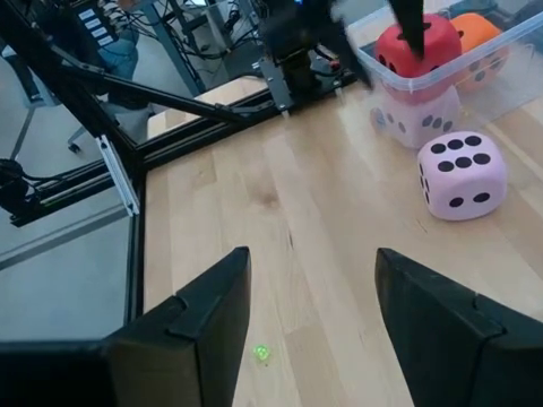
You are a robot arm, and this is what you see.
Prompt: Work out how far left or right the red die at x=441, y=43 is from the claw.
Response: 172 millimetres right.

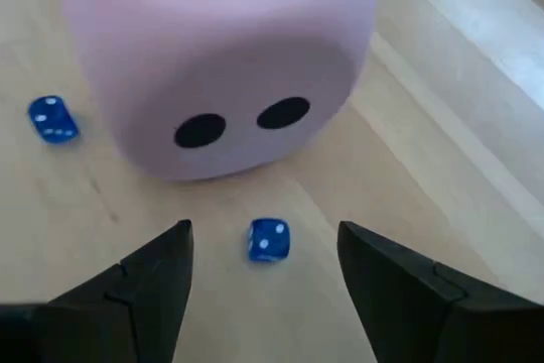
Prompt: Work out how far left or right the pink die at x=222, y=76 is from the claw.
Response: 14 millimetres left.

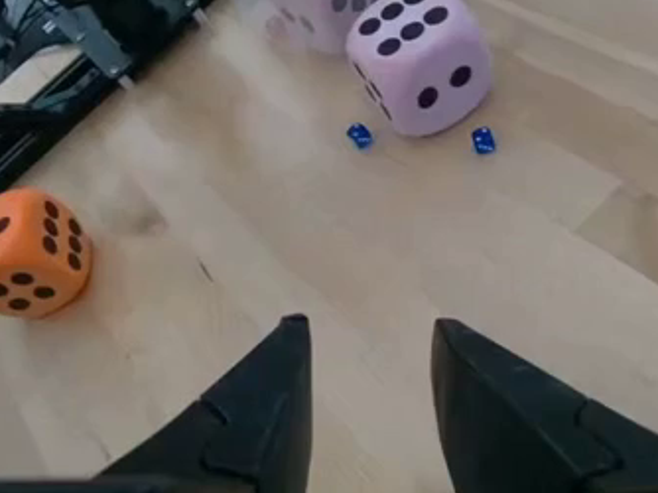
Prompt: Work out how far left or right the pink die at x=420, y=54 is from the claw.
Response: 58 millimetres right.

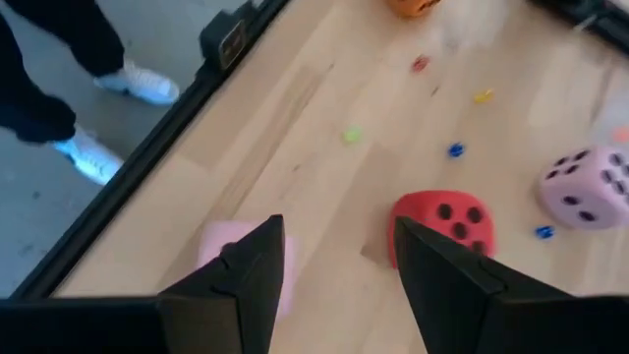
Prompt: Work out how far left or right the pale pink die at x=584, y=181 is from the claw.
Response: 307 millimetres right.

